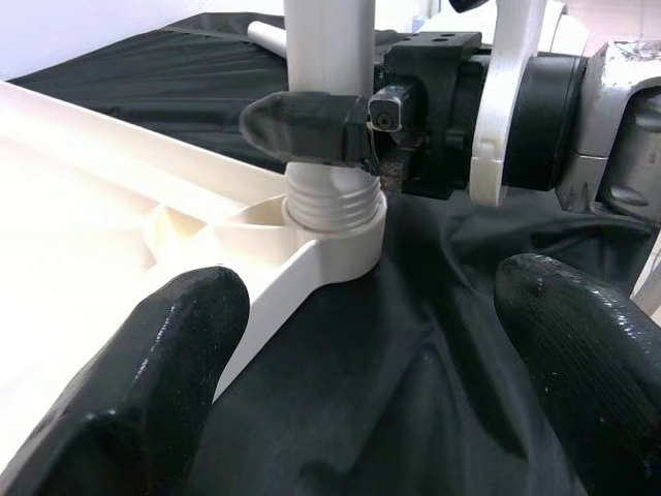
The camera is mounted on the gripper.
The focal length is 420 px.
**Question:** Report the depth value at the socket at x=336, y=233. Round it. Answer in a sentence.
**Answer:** The socket at x=336, y=233 sits about 0.19 m away.

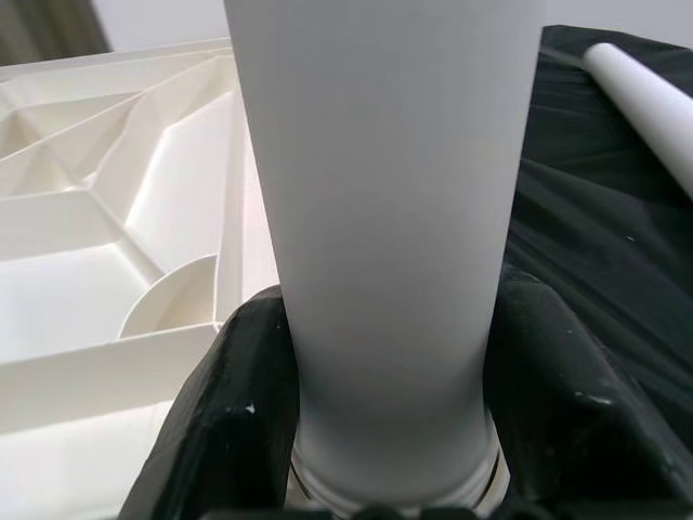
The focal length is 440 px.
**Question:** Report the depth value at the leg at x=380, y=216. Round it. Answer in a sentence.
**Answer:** The leg at x=380, y=216 sits about 0.06 m away.

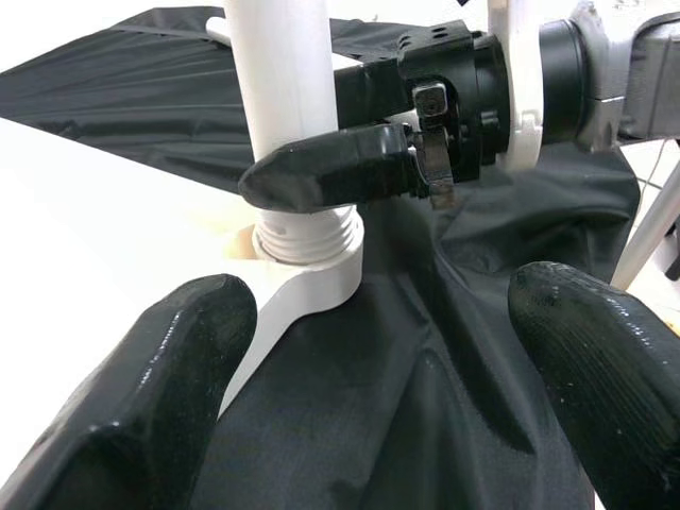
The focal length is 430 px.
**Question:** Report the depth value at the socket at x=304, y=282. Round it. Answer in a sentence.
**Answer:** The socket at x=304, y=282 sits about 0.19 m away.

